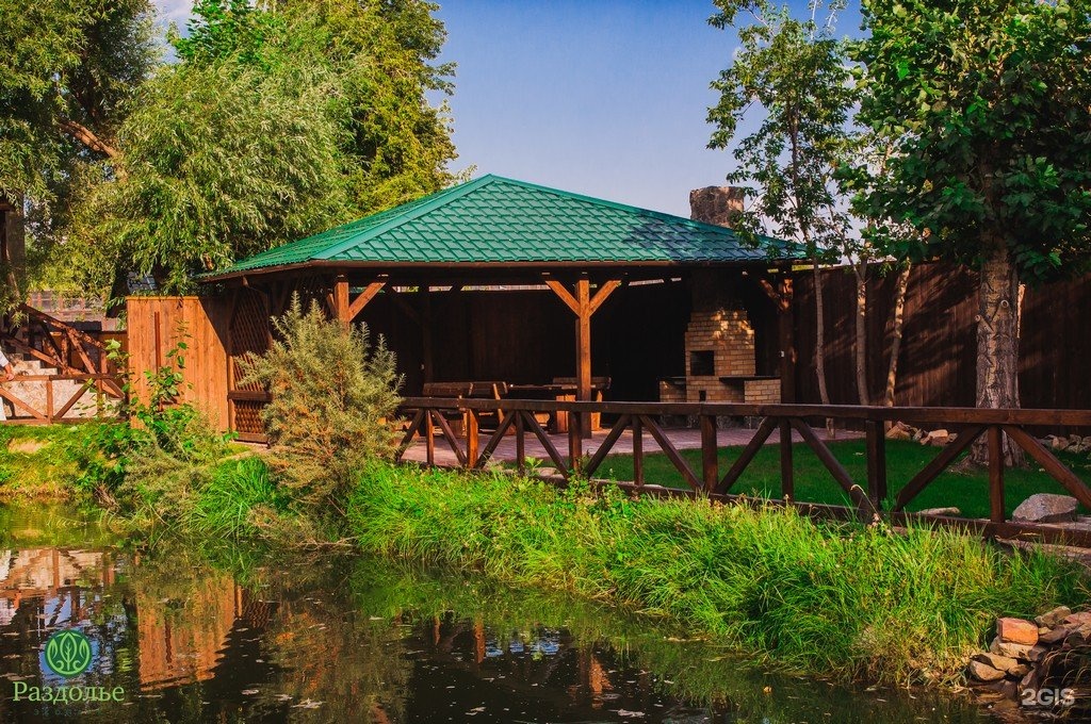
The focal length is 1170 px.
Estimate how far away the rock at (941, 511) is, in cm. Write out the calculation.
Endpoints: (917, 513), (961, 513)
Real size ~ 32.6 cm
Size in pixels = 961 - 917 = 44 px
Distance from the camera = focal length * real size / size in pixels = 1170 * 32.6 / 44 = 866.9 cm
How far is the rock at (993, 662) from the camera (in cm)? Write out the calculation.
Endpoints: (973, 655), (1020, 666)
Real size ~ 27.5 cm
Size in pixels = sqrt((1020 - 973)**2 + (666 - 655)**2) = 48 px
Distance from the camera = focal length * real size / size in pixels = 1170 * 27.5 / 48 = 670.3 cm
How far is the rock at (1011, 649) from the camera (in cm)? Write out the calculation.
Endpoints: (990, 644), (1029, 653)
Real size ~ 22.7 cm
Size in pixels = sqrt((1029 - 990)**2 + (653 - 644)**2) = 40 px
Distance from the camera = focal length * real size / size in pixels = 1170 * 22.7 / 40 = 664.0 cm
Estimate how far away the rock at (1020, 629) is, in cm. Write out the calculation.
Endpoints: (996, 627), (1039, 634)
Real size ~ 24.2 cm
Size in pixels = sqrt((1039 - 996)**2 + (634 - 627)**2) = 44 px
Distance from the camera = focal length * real size / size in pixels = 1170 * 24.2 / 44 = 643.5 cm
